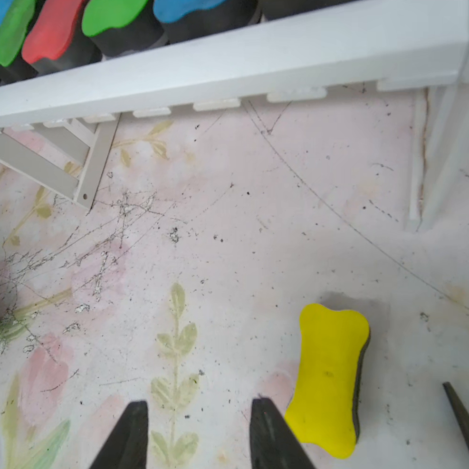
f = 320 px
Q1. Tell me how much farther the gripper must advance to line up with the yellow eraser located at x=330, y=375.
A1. ~6.1 centimetres

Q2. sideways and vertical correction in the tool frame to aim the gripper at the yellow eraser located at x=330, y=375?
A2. right by 7.3 centimetres; down by 5.4 centimetres

